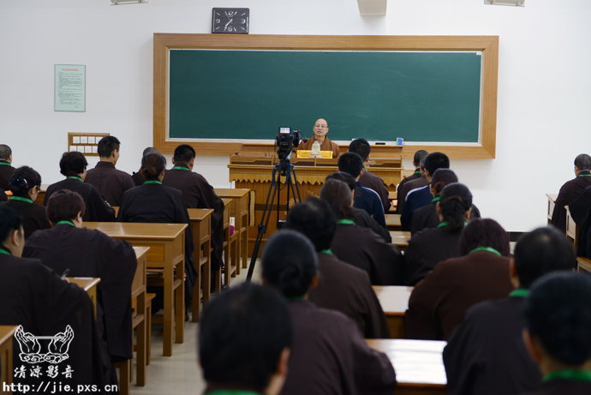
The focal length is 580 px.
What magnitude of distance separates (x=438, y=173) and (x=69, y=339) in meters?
2.32

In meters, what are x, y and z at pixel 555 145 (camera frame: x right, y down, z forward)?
(3.32, -0.67, 7.37)

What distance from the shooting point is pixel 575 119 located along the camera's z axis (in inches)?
288

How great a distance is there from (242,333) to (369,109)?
6890 millimetres

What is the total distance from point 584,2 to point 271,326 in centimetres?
780

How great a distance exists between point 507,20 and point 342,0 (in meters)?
2.09

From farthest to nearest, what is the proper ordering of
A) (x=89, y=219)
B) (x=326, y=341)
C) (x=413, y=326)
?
(x=89, y=219) → (x=413, y=326) → (x=326, y=341)

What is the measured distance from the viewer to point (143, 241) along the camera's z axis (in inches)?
128

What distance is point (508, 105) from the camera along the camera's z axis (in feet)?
24.1

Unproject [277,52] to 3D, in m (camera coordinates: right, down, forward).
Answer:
(-0.24, -1.88, 7.49)

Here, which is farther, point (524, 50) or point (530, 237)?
point (524, 50)

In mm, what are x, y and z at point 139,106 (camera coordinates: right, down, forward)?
(-2087, -1212, 7707)

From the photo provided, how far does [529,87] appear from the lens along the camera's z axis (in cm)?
731

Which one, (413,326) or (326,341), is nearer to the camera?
(326,341)

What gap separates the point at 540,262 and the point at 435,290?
640mm

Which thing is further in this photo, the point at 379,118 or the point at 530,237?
the point at 379,118

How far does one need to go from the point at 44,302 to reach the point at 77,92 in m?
6.22

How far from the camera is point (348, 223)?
9.05ft

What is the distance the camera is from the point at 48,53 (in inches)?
305

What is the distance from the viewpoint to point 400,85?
24.5ft

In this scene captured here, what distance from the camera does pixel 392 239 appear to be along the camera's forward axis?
3.58m

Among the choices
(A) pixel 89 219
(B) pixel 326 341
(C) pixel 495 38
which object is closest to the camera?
(B) pixel 326 341

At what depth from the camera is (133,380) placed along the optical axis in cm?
323
